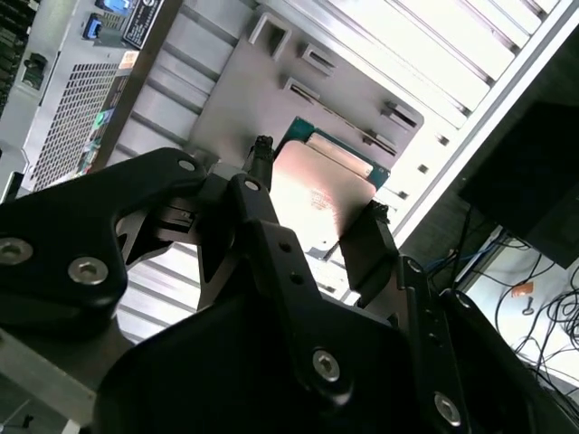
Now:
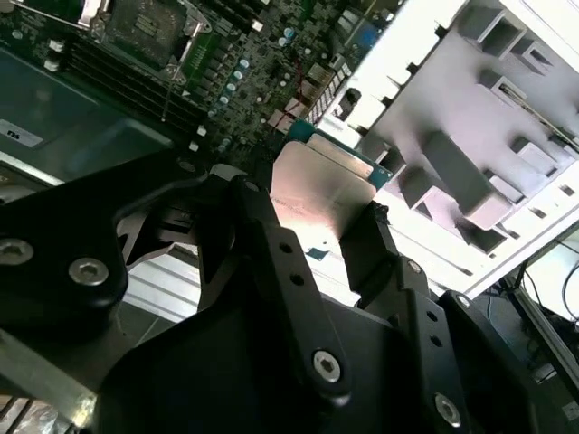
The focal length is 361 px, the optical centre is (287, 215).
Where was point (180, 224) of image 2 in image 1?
on the gripper
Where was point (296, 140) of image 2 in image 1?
moved
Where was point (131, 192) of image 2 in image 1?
on the gripper
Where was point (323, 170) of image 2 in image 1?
moved
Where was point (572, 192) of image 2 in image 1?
[405, 194]
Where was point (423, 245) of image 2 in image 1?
hidden
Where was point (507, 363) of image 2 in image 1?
on the gripper
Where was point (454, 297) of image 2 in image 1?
on the gripper
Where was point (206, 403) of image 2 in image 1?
on the gripper
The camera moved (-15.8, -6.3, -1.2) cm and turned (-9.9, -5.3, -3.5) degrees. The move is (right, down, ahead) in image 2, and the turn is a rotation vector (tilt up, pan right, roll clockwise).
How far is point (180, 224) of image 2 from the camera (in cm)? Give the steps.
Same point in image 1: it moves with the camera, so can't triangulate
Depth by eye ≈ 10.4 cm
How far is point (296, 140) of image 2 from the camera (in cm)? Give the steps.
Same point in image 1: it moved, so can't triangulate
Depth by eye ≈ 13.2 cm
